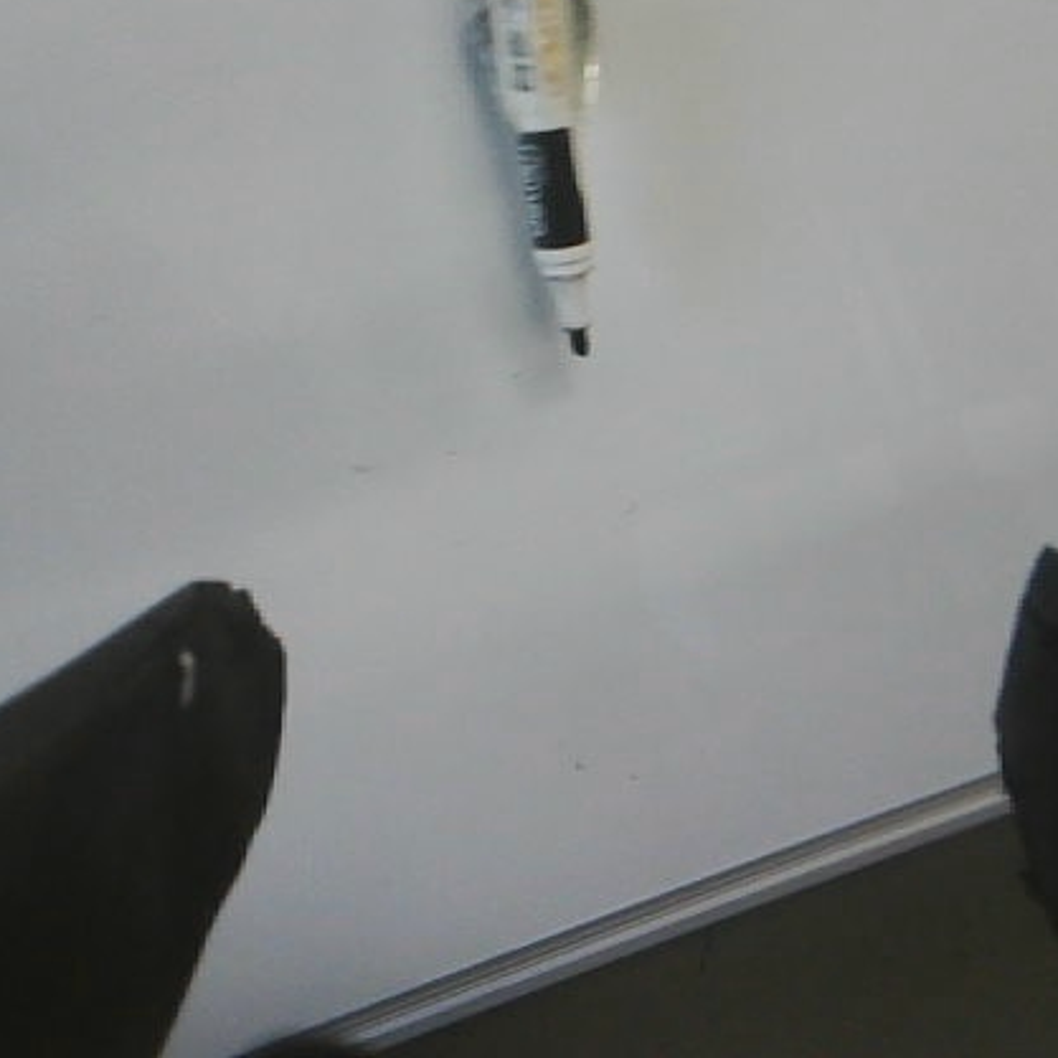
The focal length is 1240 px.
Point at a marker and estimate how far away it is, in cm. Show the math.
Position in the image: (534, 41)
Edge pixels: (502, 99), (583, 94)
Span in pixels = √((583 − 502)² + (99 − 94)²) = 81 px
Real span ≈ 1.9 cm
Depth = focal length × real span / span in pixels = 1240 × 1.9 / 81 = 29.1 cm
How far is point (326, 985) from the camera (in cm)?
40.3
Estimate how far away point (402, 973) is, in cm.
40.9
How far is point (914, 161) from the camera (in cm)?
33.6
